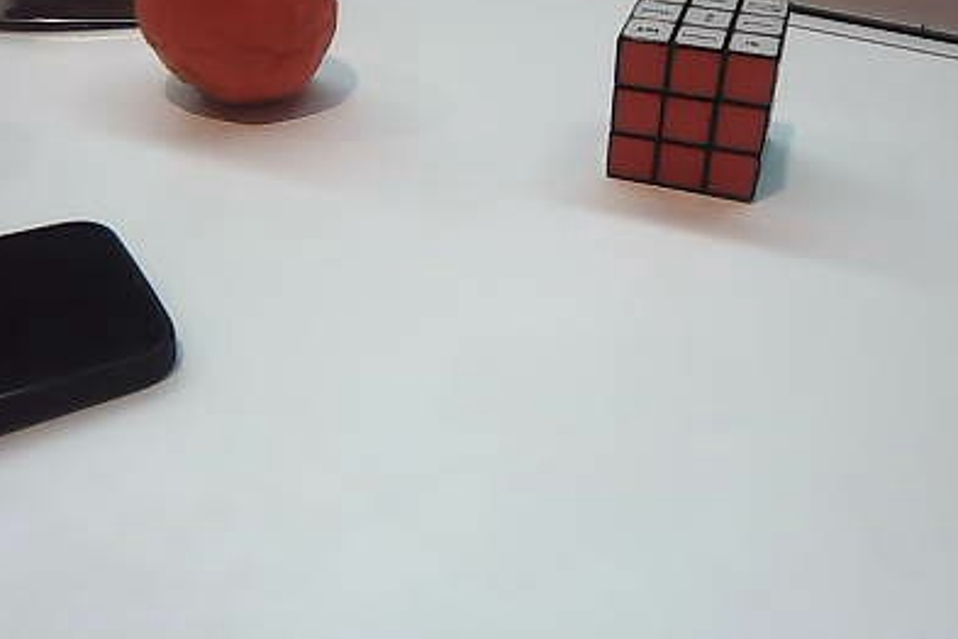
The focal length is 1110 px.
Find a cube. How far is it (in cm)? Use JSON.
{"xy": [700, 47], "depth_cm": 38.7}
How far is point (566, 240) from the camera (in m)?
0.387
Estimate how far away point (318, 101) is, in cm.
46.0
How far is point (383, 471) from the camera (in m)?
0.291
